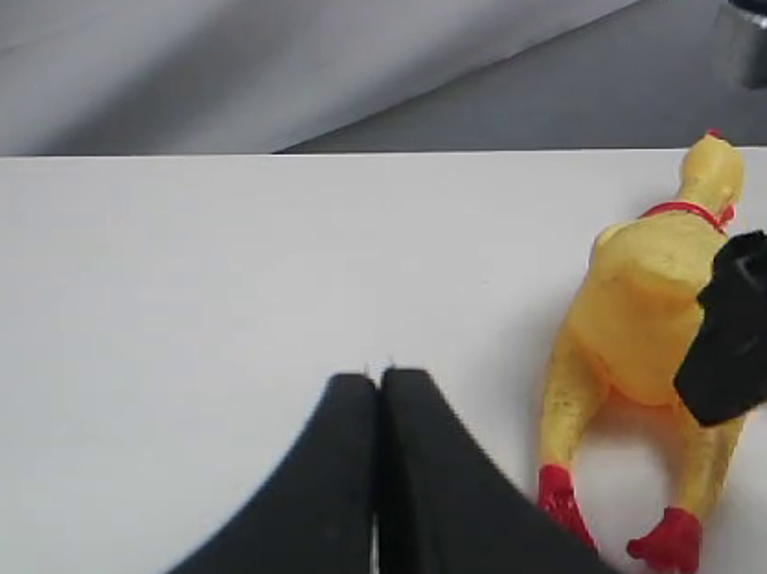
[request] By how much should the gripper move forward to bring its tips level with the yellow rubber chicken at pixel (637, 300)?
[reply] Around 9.1 inches to go.
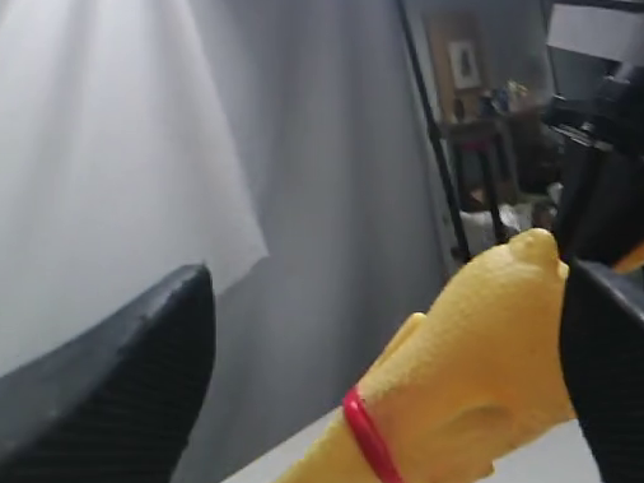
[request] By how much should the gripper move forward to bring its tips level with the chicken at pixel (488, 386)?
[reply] Around 4.4 inches to go.
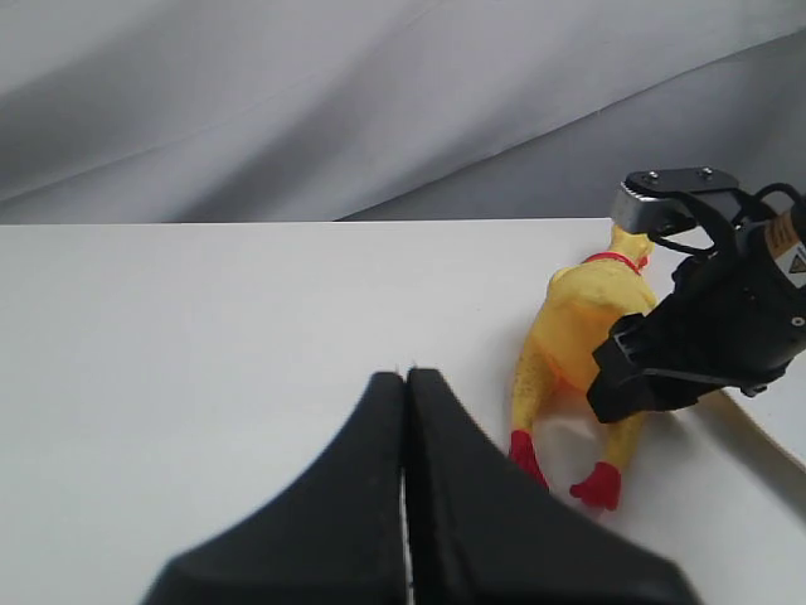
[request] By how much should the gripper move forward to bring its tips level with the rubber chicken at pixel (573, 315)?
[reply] Around 9.4 inches to go.
